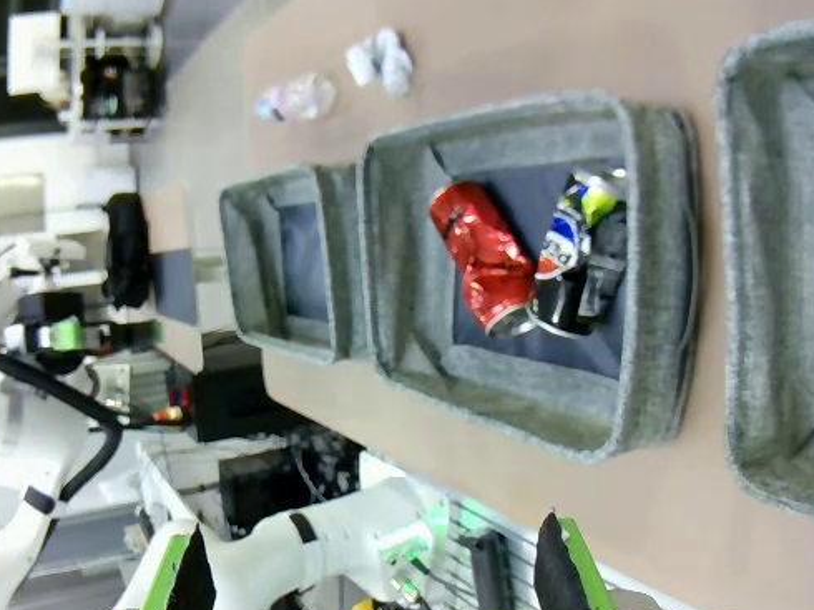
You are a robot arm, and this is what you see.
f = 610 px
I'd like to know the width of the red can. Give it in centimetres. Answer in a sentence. I'd put it at 5.2 cm.
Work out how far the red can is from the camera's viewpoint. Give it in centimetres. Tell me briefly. 45.8 cm, roughly.
